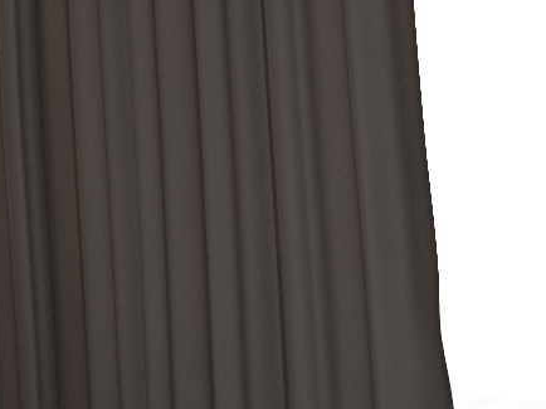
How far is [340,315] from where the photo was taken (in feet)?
3.82

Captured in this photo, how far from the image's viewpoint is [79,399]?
1466mm

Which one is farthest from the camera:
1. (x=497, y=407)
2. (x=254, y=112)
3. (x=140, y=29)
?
(x=497, y=407)

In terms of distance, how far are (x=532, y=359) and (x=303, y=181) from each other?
4.80 meters

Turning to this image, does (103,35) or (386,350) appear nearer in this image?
(386,350)

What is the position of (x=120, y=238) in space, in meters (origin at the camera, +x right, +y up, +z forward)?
(-0.19, -0.04, 1.39)

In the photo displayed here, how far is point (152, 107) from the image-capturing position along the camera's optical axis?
1.33 metres

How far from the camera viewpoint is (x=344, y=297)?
1163 millimetres

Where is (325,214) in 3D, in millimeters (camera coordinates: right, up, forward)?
(54, -10, 1172)

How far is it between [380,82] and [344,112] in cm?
7

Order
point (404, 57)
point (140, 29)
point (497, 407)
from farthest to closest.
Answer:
point (497, 407)
point (140, 29)
point (404, 57)

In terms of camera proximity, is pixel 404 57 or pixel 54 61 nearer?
pixel 404 57

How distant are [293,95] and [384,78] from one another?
0.12 metres

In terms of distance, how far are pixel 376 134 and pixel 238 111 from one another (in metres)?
0.20

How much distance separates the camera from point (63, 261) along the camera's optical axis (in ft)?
4.86

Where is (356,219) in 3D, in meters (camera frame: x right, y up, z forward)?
(0.09, -0.02, 1.16)

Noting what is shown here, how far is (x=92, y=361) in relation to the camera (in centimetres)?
142

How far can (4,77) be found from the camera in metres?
1.52

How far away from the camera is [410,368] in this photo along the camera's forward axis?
1.11 m

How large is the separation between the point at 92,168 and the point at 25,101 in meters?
0.19

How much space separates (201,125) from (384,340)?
336 millimetres

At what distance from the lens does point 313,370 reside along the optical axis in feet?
3.88

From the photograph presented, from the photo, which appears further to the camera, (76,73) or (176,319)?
(76,73)
